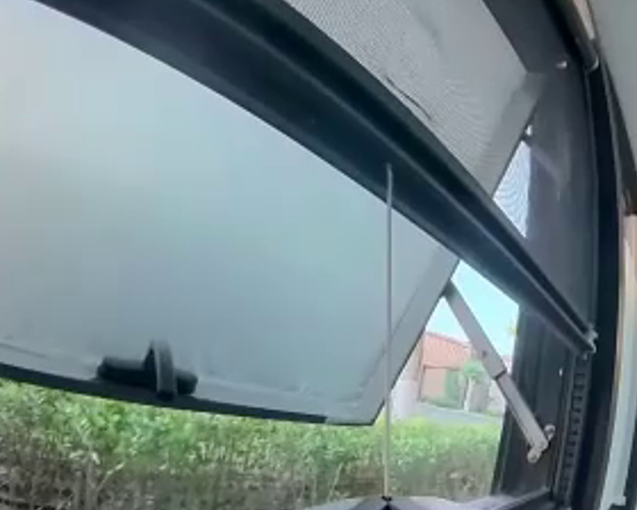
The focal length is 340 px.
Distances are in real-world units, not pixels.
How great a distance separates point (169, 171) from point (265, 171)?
0.110 metres

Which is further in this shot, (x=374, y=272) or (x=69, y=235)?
(x=374, y=272)

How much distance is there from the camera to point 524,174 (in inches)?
21.90

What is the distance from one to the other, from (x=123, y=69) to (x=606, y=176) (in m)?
0.645

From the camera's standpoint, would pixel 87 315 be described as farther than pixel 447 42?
No

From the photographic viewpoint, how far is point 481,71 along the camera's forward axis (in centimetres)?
54.9

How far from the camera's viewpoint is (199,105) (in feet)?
1.243

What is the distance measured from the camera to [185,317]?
0.412 meters

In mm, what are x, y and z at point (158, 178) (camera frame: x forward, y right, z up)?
(374, -174, 86)

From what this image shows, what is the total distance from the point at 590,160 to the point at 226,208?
0.541 m

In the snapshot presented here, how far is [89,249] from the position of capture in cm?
35.0

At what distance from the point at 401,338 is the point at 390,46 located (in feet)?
1.516

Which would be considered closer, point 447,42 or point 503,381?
point 503,381

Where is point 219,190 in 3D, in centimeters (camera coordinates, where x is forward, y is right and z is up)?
(40.9, -11.5, 7.7)

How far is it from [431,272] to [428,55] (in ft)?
1.161

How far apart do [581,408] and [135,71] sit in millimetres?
638

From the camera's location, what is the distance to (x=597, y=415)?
31.1 cm

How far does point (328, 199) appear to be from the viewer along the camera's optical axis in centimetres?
47.9

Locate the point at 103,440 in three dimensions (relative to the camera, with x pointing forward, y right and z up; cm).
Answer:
(69.1, -52.7, -40.6)

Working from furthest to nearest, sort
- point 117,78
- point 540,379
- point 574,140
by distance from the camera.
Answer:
point 574,140, point 540,379, point 117,78

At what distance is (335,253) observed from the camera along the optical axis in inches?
19.73

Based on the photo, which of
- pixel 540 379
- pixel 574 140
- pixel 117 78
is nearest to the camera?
pixel 117 78

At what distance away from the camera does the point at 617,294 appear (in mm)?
359
